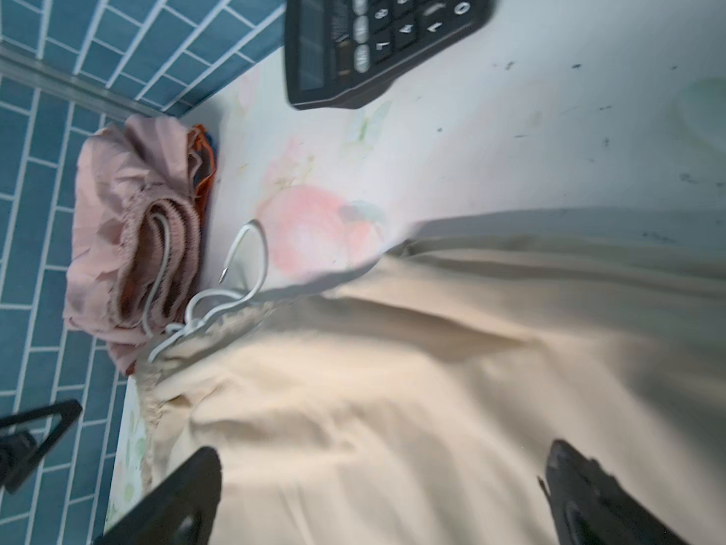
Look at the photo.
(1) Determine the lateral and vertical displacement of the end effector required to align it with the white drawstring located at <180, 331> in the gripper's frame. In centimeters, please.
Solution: Aligning the claw with the white drawstring located at <180, 331> in the gripper frame takes 18.6 cm left and 10.7 cm down.
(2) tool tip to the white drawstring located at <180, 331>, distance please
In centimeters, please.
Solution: The fingertips are 29.4 cm from the white drawstring located at <180, 331>.
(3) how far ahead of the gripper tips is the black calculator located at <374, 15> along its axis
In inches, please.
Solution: 7.9 in or so.
